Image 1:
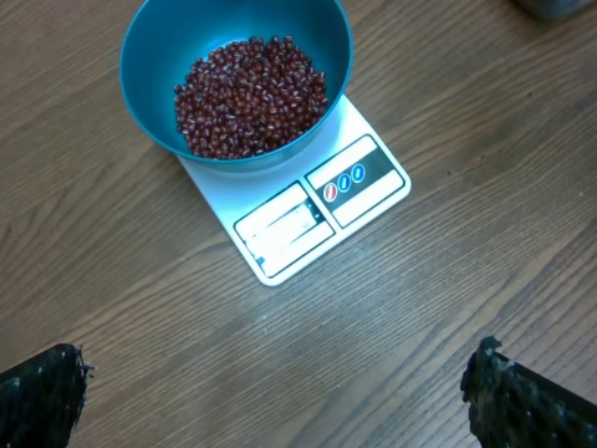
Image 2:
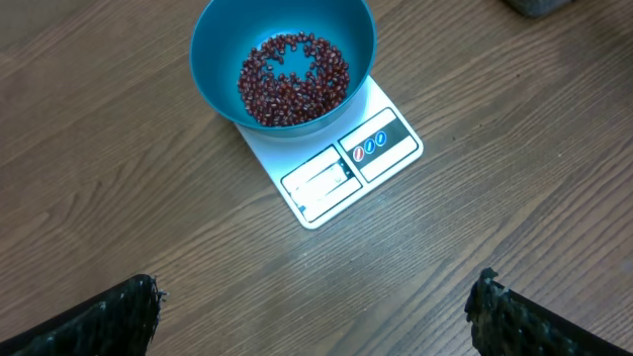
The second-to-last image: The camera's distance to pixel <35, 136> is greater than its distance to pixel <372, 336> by 6.3 cm.
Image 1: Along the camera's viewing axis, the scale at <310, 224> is 34.0 cm out.
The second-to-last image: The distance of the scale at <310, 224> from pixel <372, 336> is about 10.5 cm.
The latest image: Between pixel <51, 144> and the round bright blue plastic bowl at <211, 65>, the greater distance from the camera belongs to pixel <51, 144>.
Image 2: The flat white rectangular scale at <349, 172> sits 34.4 cm from the camera.
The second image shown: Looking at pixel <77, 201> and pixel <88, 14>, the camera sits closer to pixel <77, 201>.
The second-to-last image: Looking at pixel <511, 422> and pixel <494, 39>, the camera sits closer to pixel <511, 422>.
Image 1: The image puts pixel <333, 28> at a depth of 30.4 cm.
